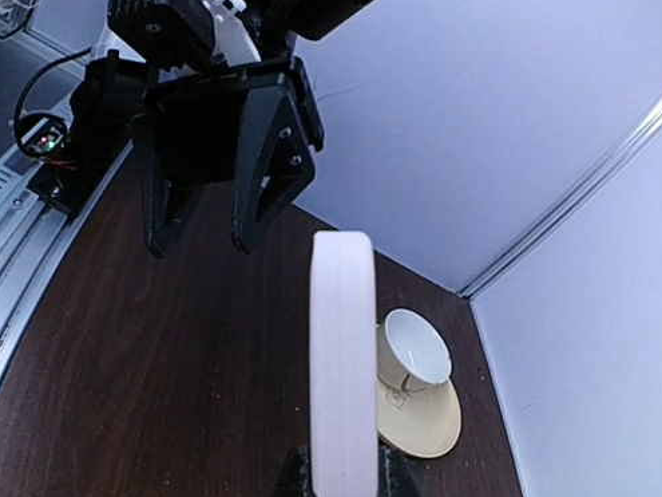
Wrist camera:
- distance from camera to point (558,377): 687 mm.
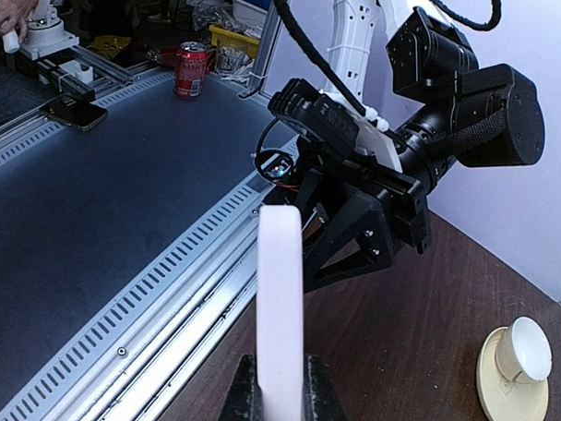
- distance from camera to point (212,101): 648 mm.
